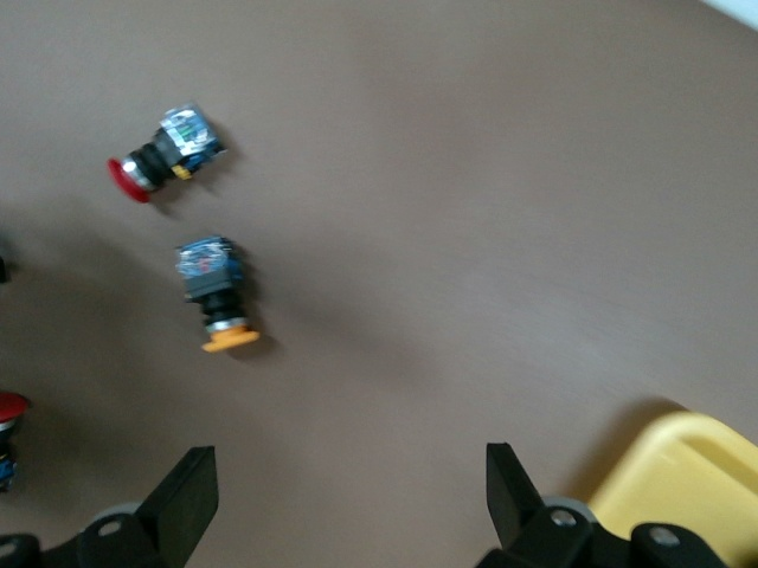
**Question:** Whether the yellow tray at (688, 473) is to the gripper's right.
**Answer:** yes

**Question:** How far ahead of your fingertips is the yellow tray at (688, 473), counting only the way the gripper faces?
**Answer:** 6.0 inches

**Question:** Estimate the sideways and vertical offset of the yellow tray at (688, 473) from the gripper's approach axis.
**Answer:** 9.2 inches right, 3.8 inches down

